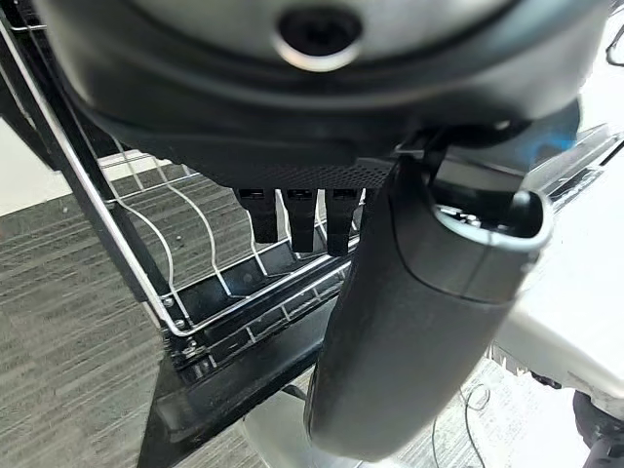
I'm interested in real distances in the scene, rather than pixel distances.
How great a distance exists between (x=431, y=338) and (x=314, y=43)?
61mm

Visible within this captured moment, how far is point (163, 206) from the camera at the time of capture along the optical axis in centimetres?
67.9

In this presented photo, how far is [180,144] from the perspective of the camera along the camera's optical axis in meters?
0.061

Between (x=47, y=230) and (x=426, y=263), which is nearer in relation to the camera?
(x=426, y=263)

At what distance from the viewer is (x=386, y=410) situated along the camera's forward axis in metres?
0.082

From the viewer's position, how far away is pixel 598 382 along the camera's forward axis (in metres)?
0.220

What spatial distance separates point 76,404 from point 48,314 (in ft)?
0.607

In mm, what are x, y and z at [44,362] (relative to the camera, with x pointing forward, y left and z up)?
(561, 542, -224)

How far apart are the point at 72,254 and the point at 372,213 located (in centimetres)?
74.3

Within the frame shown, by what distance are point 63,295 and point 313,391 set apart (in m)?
0.710

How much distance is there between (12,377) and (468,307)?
81.4cm

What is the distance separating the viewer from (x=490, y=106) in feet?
0.163

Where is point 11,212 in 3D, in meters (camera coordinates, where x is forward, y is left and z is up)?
(0.545, 0.591, 0.063)

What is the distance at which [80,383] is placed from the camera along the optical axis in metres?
0.581

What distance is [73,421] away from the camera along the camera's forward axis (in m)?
0.571

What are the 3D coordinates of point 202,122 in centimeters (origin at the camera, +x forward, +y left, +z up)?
(5.5, 2.3, 2.3)

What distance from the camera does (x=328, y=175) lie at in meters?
0.083

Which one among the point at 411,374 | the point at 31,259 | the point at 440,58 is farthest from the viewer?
the point at 31,259

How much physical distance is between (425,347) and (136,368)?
2.416 ft

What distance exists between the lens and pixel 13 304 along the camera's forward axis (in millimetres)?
549

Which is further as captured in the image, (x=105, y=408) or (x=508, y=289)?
(x=105, y=408)

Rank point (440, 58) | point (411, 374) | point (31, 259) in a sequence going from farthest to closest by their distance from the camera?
point (31, 259) > point (411, 374) > point (440, 58)

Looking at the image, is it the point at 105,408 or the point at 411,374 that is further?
the point at 105,408
